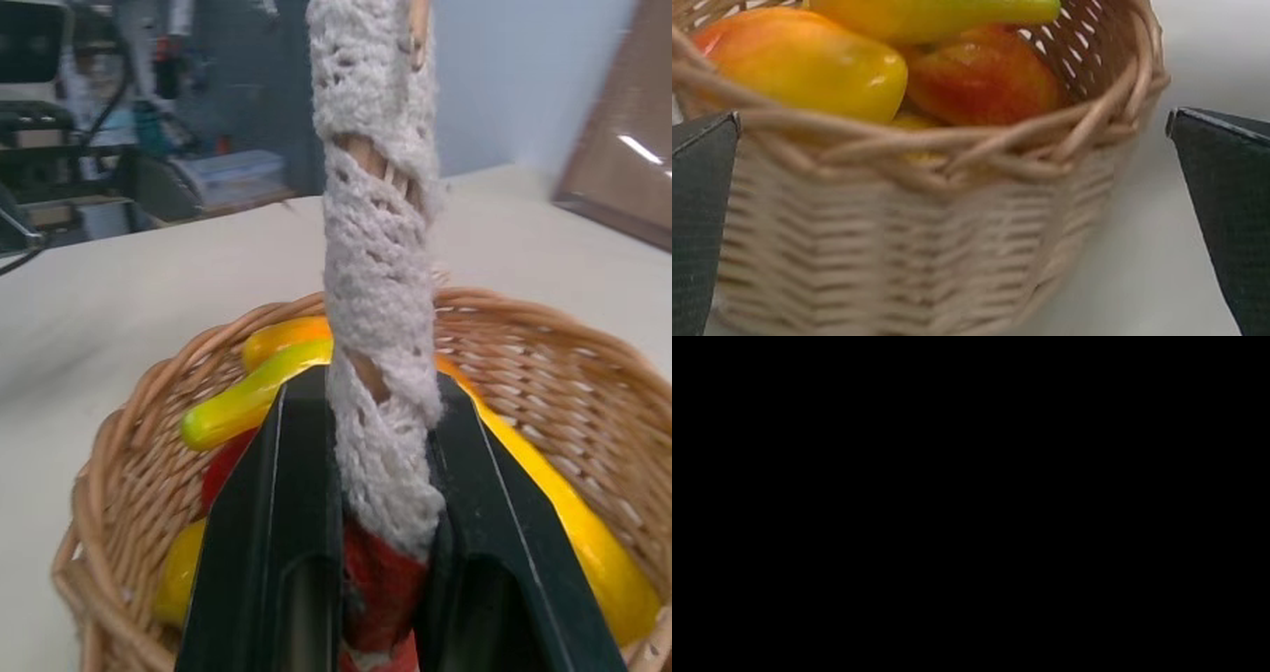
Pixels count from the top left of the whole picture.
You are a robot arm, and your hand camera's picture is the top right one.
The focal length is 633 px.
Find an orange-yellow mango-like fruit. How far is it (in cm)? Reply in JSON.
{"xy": [797, 60], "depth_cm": 20.4}
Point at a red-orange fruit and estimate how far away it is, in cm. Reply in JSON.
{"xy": [985, 75], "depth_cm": 23.9}
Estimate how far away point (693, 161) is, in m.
0.082
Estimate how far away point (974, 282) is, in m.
0.202
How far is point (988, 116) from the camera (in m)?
0.242
